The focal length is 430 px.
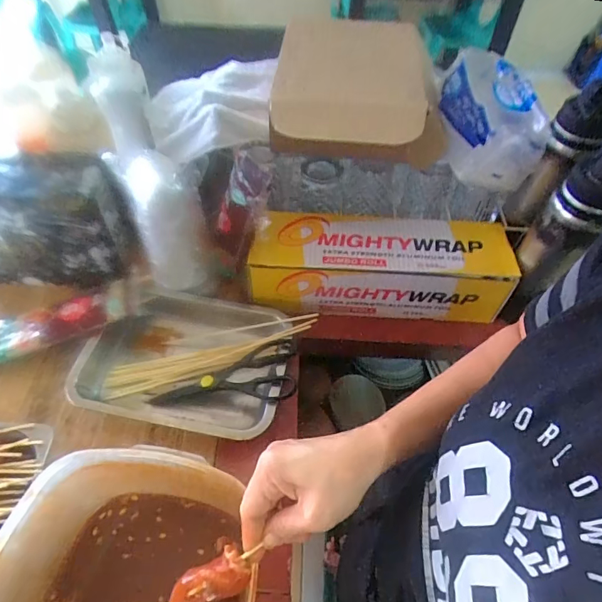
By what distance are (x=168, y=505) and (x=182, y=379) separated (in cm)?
15.7

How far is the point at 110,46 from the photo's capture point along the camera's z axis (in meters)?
0.679

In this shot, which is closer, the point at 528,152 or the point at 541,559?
the point at 541,559

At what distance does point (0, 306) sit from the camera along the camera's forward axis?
66.7 centimetres

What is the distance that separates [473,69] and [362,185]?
23.8 centimetres

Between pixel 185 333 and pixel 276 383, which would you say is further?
pixel 185 333

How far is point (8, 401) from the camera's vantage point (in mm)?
548

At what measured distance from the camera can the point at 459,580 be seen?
8.77 inches

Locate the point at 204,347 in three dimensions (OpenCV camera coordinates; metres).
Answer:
(-0.140, 0.067, 0.619)

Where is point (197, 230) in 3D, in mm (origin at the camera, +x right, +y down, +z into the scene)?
(-131, -89, 538)

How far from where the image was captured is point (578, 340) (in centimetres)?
22.6

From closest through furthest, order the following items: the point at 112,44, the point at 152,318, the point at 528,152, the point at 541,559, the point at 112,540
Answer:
the point at 541,559 < the point at 112,540 < the point at 528,152 < the point at 152,318 < the point at 112,44

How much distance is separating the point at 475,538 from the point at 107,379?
0.486 meters

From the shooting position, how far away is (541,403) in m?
0.228

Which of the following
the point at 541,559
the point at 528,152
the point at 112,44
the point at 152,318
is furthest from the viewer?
the point at 112,44

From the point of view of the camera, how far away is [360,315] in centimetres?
64.1

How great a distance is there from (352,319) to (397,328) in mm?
69

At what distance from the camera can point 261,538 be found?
329 mm

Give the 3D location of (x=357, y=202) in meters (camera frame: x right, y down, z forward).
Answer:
(0.084, -0.147, 0.636)

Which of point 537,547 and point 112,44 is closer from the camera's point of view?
point 537,547

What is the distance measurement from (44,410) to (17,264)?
0.226 metres

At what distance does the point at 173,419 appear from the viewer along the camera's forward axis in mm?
510

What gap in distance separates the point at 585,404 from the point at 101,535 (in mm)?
465
